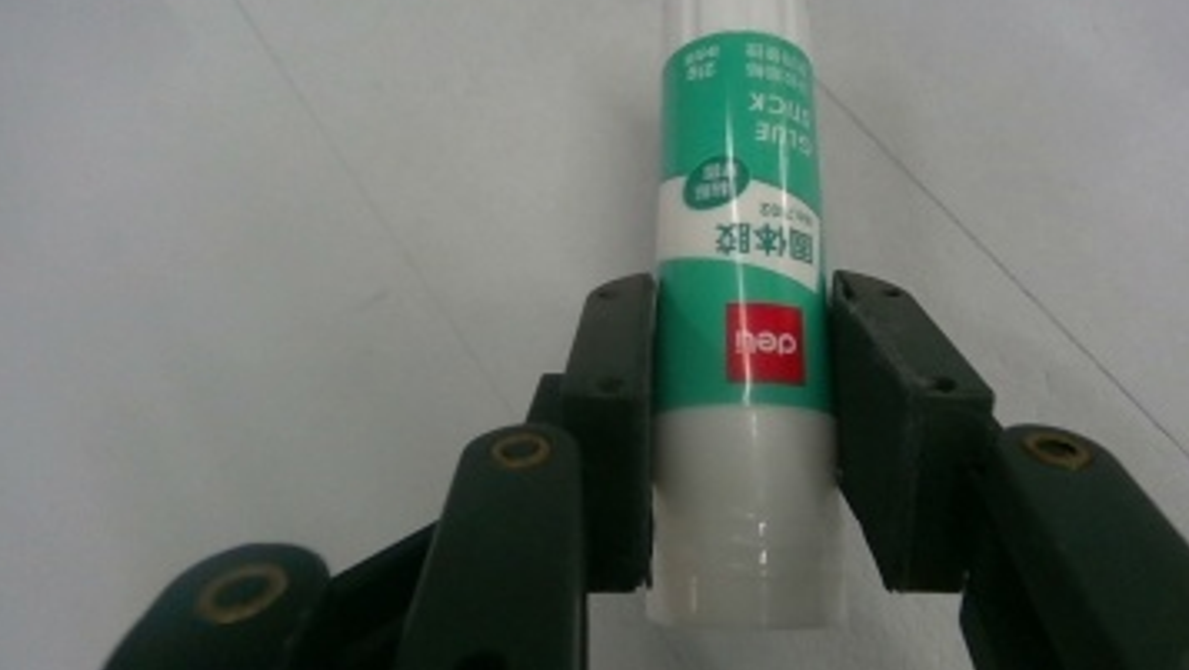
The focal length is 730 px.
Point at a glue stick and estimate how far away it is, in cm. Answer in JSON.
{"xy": [744, 568], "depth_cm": 7.8}
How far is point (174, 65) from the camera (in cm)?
17.1
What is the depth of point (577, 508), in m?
0.06
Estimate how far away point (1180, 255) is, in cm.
13.7
